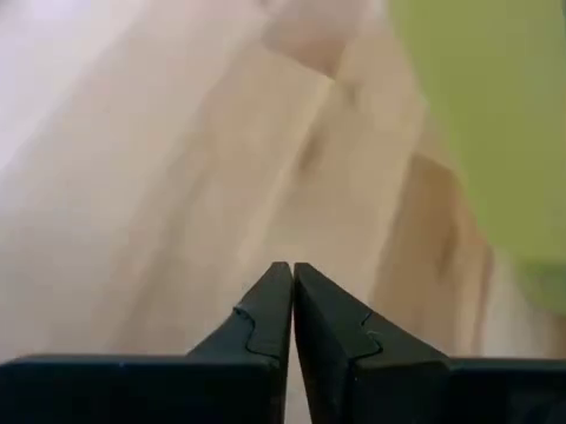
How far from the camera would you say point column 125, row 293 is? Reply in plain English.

From where the picture was taken, point column 125, row 293 is about 12.7 cm away.

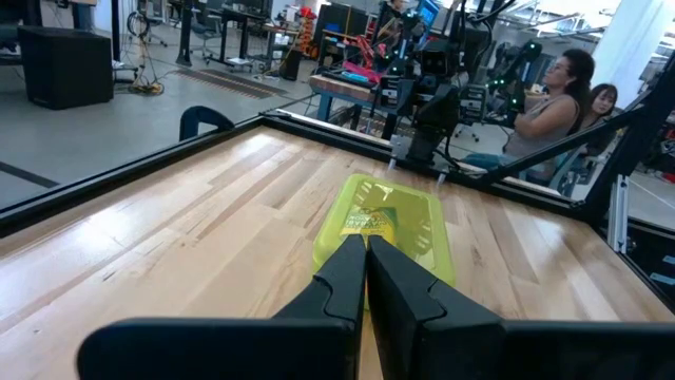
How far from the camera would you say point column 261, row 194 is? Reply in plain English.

From where the picture was taken, point column 261, row 194 is about 47.9 cm away.

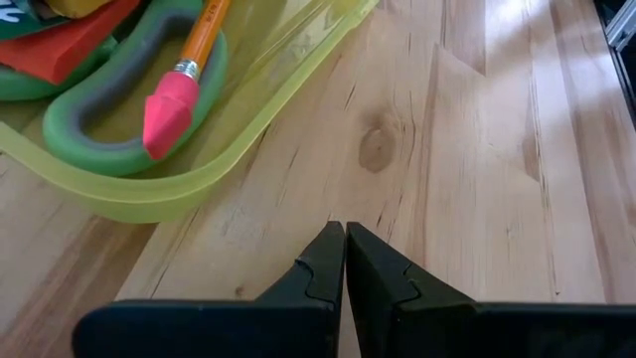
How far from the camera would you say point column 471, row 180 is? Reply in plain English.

From where the picture was taken, point column 471, row 180 is about 17.3 cm away.

